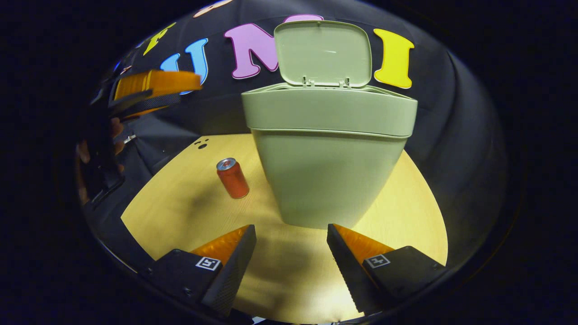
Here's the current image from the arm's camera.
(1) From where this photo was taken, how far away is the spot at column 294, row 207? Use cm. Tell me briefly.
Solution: About 24.5cm.
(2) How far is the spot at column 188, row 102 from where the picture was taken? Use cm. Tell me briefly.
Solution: Close to 52.4cm.
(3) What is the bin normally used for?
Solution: Holding trash
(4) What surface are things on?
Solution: A light wooden tabletop
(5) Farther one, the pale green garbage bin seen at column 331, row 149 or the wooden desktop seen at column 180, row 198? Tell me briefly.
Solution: Looks like the wooden desktop.
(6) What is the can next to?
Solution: The can is next to the pale green bin.
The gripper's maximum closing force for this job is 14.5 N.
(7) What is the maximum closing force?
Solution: 14.5 N
